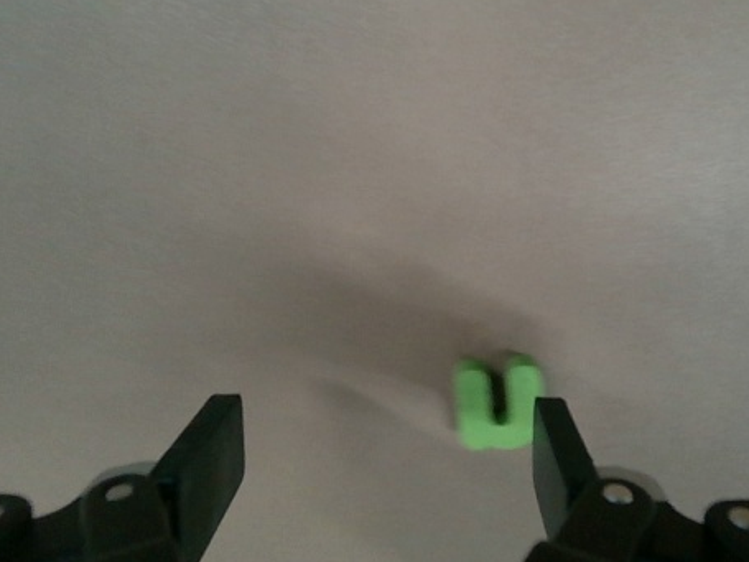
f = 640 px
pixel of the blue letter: Can't see any blue letter
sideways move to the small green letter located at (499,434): Right by 3.0 cm
